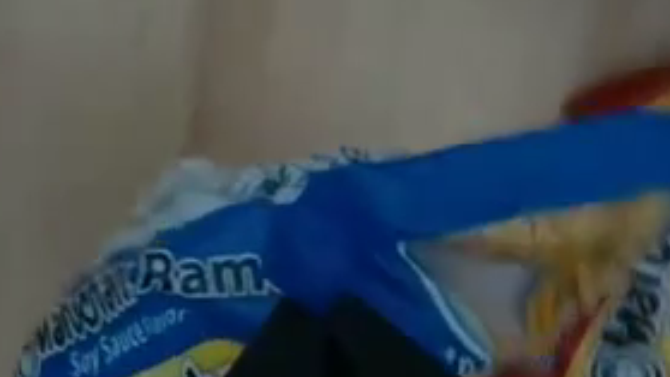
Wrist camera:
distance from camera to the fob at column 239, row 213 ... no fob in this image
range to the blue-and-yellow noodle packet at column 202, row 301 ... 12.4 centimeters
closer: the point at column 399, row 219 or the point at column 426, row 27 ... the point at column 399, row 219
